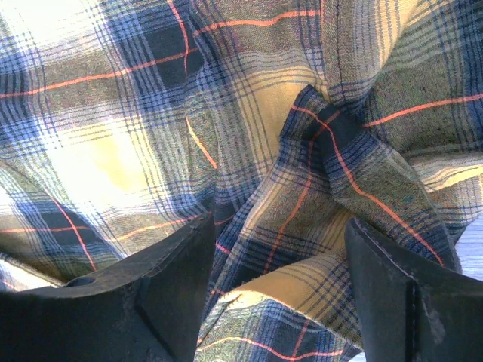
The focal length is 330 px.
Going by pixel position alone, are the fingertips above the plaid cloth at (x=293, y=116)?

no

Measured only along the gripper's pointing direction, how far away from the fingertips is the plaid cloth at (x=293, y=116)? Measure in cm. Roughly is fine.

5

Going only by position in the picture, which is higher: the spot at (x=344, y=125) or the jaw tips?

the spot at (x=344, y=125)

